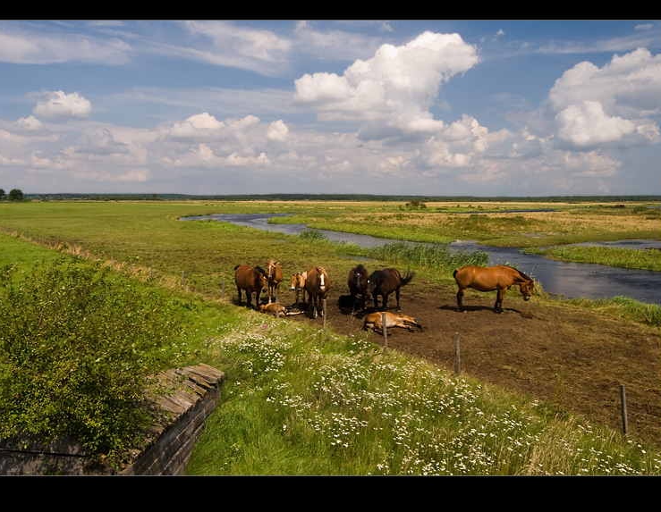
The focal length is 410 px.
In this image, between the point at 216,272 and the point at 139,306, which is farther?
the point at 216,272

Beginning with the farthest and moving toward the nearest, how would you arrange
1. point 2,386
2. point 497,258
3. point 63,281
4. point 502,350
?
point 497,258 → point 502,350 → point 63,281 → point 2,386

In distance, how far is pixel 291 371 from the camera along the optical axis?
9.17m

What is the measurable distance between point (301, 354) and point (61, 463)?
20.0 ft

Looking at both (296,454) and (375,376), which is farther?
(375,376)

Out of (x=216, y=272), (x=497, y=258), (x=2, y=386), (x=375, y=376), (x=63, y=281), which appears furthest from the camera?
(x=497, y=258)

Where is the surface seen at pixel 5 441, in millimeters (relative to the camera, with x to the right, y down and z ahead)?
(-3536, 2025, 4427)

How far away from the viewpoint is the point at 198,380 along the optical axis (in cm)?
690

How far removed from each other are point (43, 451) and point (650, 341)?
60.3ft

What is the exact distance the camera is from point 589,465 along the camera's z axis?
21.5 feet

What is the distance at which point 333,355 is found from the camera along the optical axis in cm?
1037

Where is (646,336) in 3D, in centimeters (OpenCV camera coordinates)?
(1212, 309, 1590)

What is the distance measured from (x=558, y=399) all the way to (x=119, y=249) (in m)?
37.6

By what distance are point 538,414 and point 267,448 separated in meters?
6.19

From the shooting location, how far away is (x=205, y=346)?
9924 millimetres

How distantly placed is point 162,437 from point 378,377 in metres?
5.32

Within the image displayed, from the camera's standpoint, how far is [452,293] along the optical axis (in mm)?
22504

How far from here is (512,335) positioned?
49.9 feet

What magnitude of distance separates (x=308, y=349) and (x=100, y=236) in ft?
155

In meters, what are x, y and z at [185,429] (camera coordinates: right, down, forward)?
(-2.08, 2.48, 5.85)

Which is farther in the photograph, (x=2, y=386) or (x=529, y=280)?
(x=529, y=280)

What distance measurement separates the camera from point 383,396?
26.1ft

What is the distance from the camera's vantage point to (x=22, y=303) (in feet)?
15.7
